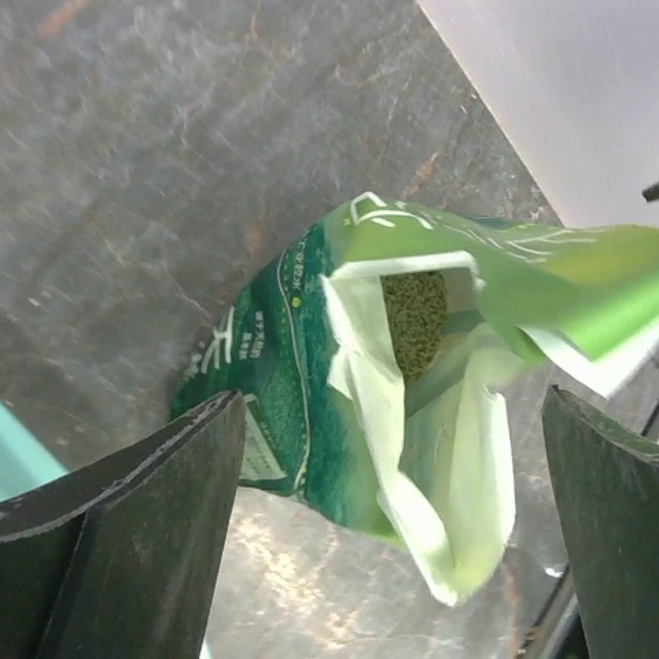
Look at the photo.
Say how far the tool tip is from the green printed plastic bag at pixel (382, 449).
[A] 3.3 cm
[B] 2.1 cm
A
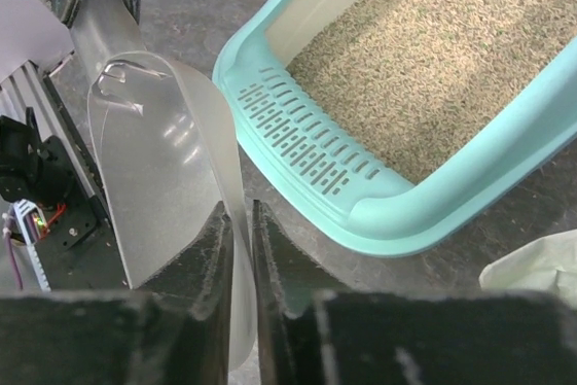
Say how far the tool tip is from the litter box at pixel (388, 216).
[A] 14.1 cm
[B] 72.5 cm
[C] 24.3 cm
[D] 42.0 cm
C
